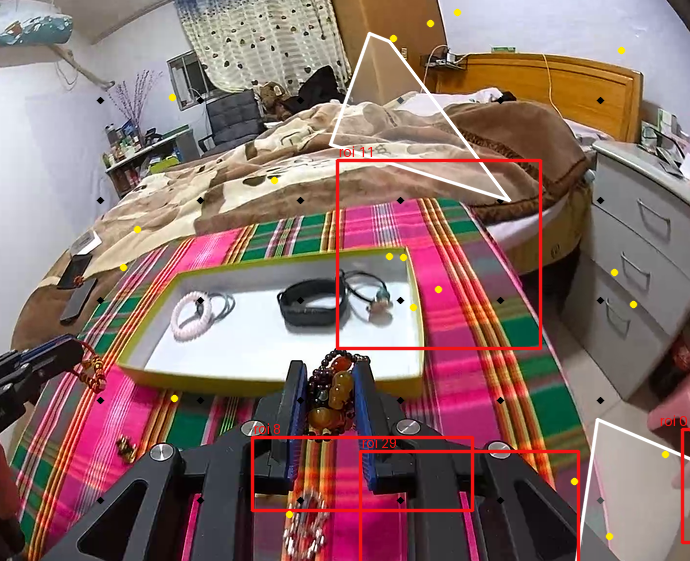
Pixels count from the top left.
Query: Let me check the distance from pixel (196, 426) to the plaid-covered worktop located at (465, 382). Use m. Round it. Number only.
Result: 0.22
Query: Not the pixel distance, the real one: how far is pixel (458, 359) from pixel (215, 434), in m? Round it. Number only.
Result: 0.20
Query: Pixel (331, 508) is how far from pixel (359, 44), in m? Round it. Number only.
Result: 2.39
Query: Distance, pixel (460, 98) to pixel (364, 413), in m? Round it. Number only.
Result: 1.64
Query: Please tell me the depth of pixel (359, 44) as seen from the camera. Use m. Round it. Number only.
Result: 1.66
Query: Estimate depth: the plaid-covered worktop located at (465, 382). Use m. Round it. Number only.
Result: 0.20
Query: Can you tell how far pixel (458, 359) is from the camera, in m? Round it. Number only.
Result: 0.22
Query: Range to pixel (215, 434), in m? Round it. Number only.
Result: 0.20
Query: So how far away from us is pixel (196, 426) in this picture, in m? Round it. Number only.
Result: 0.20
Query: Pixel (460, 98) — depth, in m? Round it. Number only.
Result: 1.25
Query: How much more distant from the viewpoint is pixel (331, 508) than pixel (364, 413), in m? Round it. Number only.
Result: 0.06
